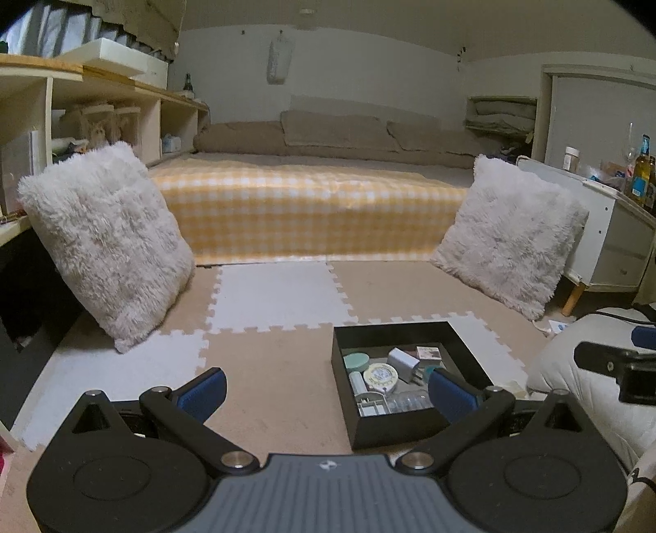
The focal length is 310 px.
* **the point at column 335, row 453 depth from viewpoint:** 34.3cm.
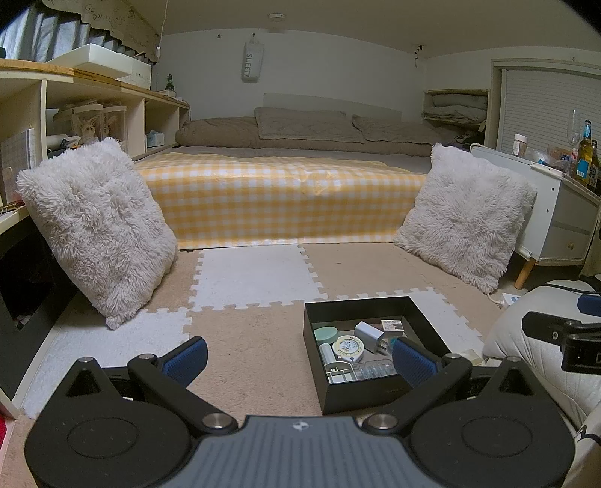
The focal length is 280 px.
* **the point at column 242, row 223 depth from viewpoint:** 76.9cm.
